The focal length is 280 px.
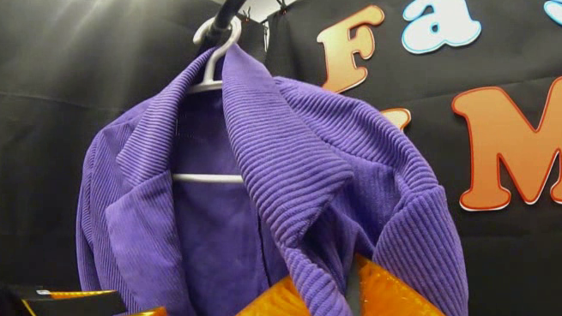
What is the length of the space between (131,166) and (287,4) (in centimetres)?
143.0

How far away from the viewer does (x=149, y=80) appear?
883mm

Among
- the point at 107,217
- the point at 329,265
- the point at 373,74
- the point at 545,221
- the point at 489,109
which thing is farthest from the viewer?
the point at 373,74

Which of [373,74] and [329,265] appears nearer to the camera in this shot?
[329,265]

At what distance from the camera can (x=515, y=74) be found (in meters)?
0.44

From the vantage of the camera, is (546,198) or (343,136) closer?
(343,136)

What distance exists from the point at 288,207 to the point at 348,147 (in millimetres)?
62

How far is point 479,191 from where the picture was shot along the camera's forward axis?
525 millimetres

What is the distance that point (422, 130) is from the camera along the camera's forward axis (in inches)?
25.97

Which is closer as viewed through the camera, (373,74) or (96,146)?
(96,146)

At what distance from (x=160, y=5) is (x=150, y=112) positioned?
100.3 centimetres

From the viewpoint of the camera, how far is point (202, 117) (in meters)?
0.28

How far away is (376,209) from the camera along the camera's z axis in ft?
0.48

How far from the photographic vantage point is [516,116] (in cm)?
44.2

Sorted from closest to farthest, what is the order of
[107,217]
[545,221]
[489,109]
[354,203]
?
[354,203] → [107,217] → [545,221] → [489,109]

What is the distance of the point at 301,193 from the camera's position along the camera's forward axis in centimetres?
12.7

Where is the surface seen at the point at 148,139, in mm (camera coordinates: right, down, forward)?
(-131, -18, 249)

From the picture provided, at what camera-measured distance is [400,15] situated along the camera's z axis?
0.73 meters

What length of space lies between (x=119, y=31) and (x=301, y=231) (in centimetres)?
110.1

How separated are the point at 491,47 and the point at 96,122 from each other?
120.0 centimetres

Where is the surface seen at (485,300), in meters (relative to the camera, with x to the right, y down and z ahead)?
(0.504, 0.451, 0.483)

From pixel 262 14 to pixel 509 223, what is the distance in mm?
1666

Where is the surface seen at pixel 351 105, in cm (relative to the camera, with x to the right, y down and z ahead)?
(4.4, -3.7, 16.5)
